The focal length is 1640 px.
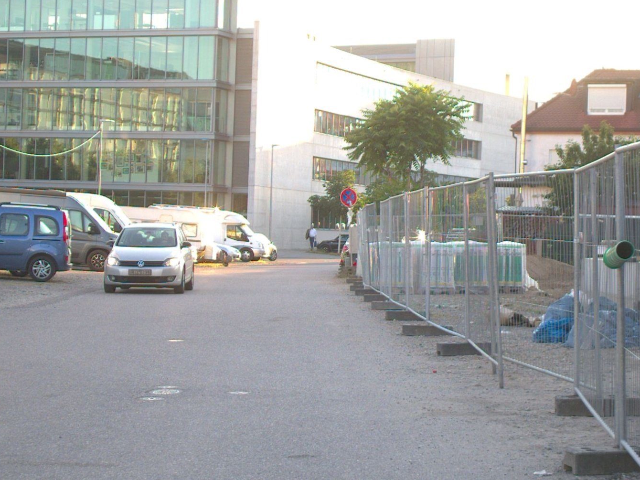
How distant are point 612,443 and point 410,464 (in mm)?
1867

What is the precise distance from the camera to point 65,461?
10314 millimetres

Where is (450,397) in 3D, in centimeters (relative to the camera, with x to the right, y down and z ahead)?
(116, 138, 1452)

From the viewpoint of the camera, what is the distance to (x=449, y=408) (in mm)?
13615

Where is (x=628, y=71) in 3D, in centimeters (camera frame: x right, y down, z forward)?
(1410, -763, 7509)

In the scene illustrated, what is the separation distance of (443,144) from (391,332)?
102 ft

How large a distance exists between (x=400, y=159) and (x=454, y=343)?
3448cm

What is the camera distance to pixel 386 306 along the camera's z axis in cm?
2902

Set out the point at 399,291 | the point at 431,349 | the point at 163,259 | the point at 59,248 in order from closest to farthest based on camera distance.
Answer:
the point at 431,349 < the point at 399,291 < the point at 163,259 < the point at 59,248

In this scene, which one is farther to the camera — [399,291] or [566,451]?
[399,291]

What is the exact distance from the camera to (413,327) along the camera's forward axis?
2405 cm

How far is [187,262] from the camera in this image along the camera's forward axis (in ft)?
118

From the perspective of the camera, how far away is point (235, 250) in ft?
239

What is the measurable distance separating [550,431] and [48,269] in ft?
93.4

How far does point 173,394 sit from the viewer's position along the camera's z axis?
14.5 m

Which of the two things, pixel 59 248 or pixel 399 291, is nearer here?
pixel 399 291

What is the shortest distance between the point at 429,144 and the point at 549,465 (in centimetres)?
4351

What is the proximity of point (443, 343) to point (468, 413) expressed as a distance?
25.1 ft

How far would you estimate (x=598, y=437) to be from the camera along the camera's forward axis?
1182cm

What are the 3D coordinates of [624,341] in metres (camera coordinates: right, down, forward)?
(1.96, 0.65, 10.54)

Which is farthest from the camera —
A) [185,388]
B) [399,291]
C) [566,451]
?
[399,291]

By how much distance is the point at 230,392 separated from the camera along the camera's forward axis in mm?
14587

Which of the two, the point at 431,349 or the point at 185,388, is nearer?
the point at 185,388
